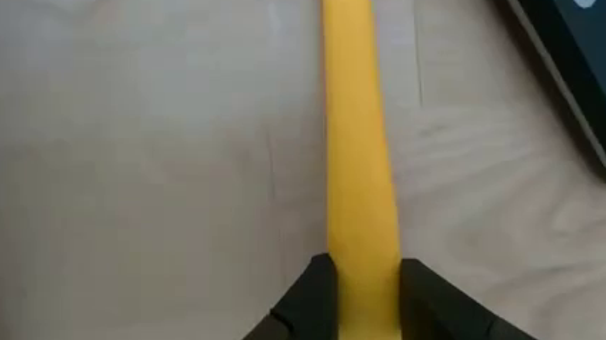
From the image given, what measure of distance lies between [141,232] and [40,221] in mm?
24

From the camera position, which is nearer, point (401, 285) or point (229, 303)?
point (401, 285)

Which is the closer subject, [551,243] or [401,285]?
[401,285]

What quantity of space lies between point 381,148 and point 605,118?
0.172 feet

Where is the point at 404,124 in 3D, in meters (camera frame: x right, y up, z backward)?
(0.025, 0.011, -0.111)

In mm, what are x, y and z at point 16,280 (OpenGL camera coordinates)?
(-70, -27, -114)

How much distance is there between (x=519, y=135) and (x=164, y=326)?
0.101 m

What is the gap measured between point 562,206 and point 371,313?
5.9 centimetres

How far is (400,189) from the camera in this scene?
0.369ft

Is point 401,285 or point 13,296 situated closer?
point 401,285

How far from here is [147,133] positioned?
111 mm

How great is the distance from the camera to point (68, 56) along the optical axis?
10.9 centimetres

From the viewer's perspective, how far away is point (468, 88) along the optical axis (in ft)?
0.362

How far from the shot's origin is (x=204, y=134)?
0.111 m

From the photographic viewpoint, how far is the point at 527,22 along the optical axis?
0.339 ft

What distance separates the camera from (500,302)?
0.117 metres

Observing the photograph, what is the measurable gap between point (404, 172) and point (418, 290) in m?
0.036

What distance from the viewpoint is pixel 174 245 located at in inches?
4.47

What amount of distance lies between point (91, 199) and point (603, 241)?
0.426 feet

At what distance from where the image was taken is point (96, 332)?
0.115 meters

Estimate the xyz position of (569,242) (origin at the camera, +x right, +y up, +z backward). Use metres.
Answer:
(0.070, -0.019, -0.115)
